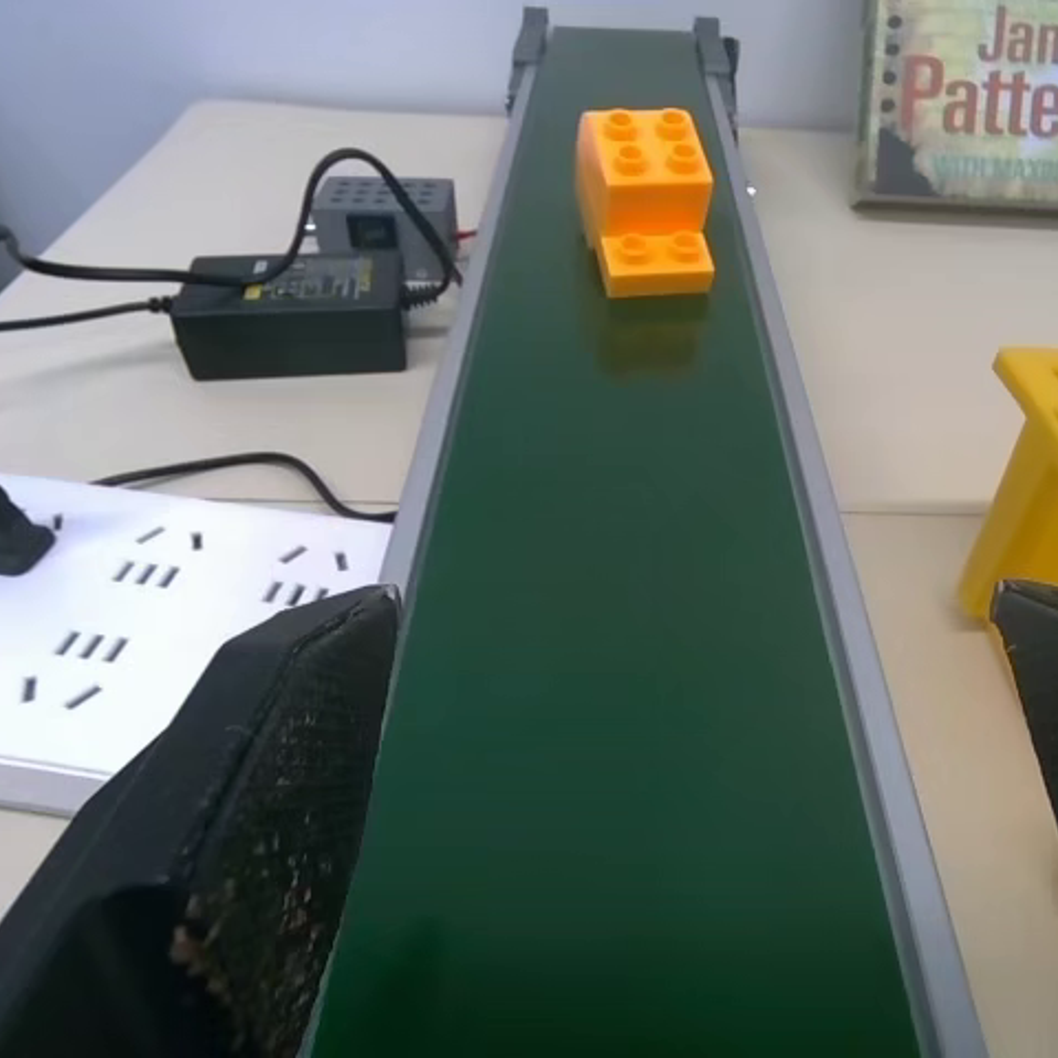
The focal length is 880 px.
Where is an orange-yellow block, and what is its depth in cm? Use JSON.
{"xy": [640, 265], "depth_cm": 26.5}
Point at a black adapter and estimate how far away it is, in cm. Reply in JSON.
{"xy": [327, 318], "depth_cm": 34.5}
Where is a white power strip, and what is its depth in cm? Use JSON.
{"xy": [58, 666], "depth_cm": 21.3}
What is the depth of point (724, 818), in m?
0.140
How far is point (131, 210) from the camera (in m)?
0.471
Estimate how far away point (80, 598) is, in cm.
23.0
